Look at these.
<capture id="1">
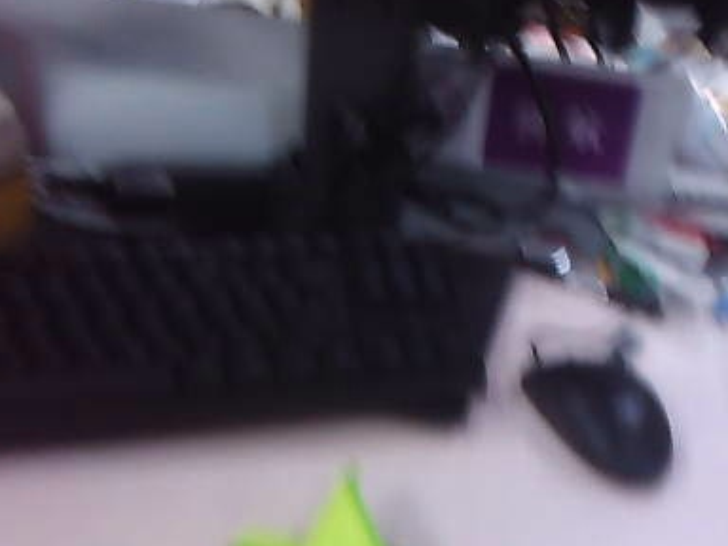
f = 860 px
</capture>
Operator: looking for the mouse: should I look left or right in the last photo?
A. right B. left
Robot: A. right
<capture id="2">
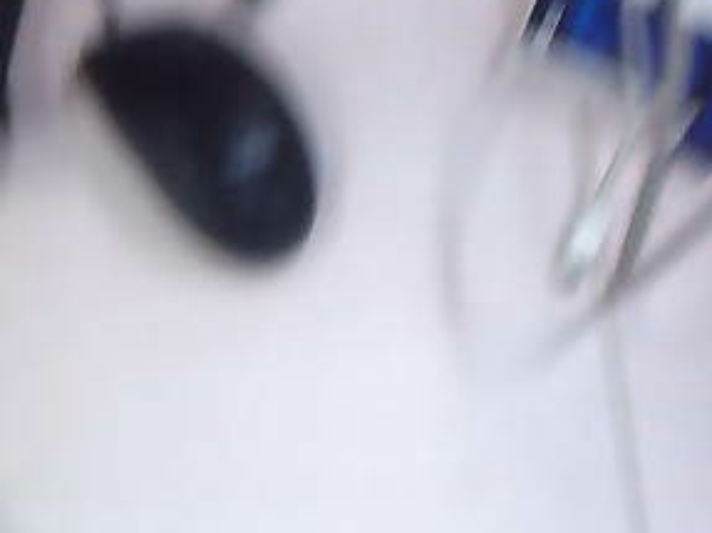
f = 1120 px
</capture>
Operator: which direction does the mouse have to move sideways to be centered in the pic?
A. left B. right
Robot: B. right
